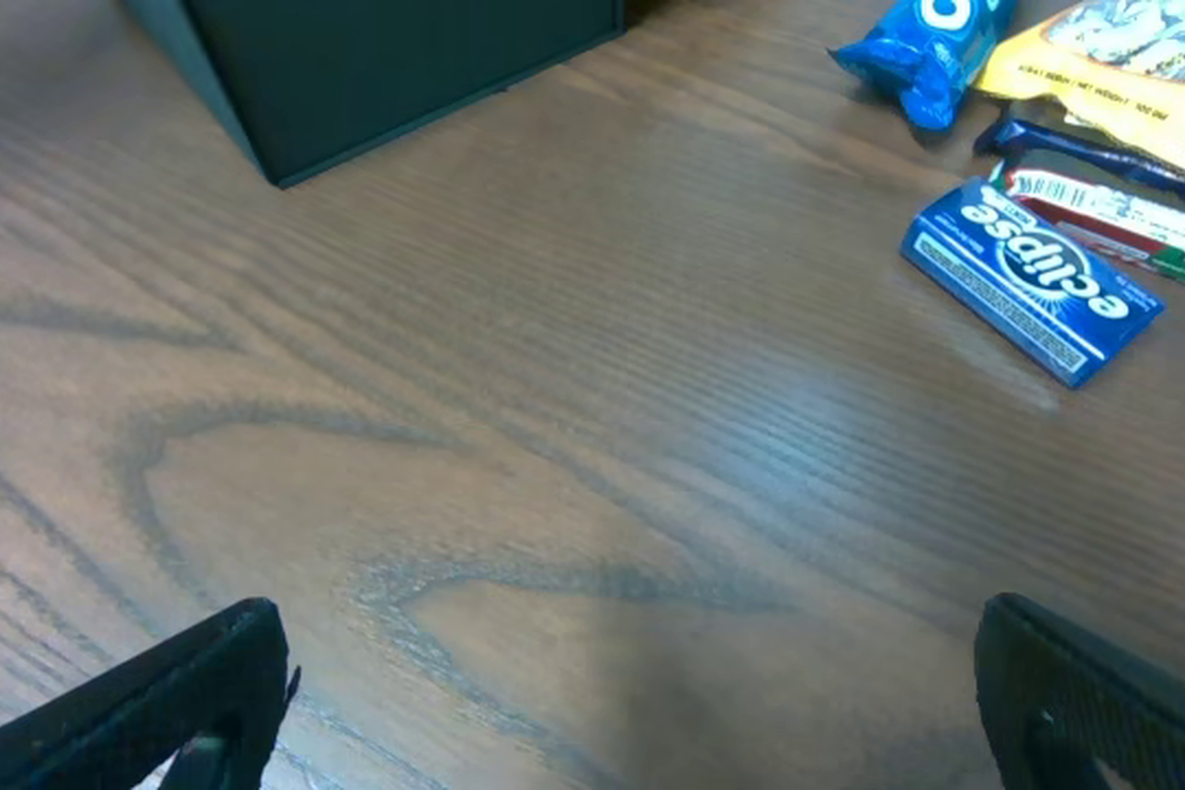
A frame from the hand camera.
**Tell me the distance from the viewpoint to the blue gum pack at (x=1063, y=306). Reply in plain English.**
The camera sees the blue gum pack at (x=1063, y=306) at a depth of 8.9 inches.

